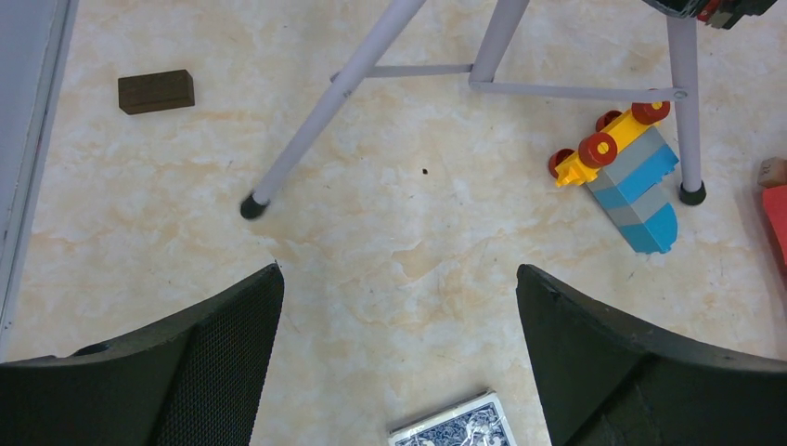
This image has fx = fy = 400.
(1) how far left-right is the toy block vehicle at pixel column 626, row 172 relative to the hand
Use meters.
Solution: I'd say 0.186 m to the right.
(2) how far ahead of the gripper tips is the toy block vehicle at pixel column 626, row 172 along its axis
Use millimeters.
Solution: The toy block vehicle at pixel column 626, row 172 is 162 mm ahead.
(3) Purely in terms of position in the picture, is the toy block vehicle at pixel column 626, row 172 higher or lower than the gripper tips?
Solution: In the picture, the toy block vehicle at pixel column 626, row 172 appears higher than the gripper tips.
